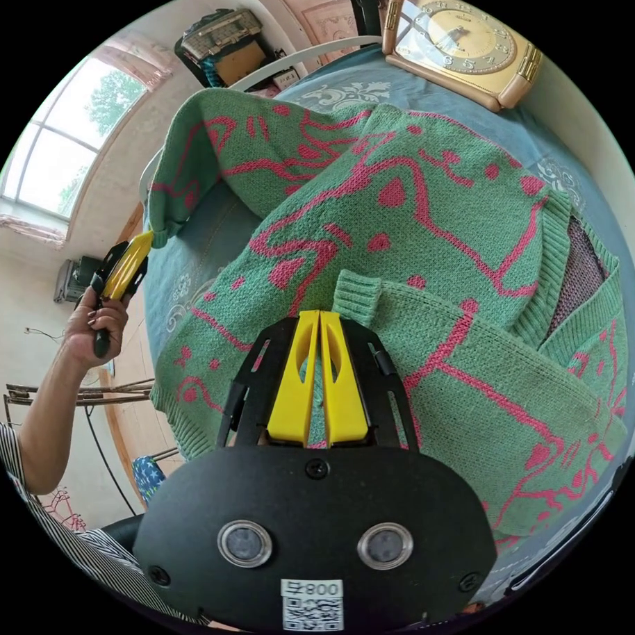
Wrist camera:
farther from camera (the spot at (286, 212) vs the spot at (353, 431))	The spot at (286, 212).
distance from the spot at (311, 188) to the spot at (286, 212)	1.3in.
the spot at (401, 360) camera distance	6.0in.
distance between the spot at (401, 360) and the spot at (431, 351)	1.0in.
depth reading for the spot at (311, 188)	6.4in.
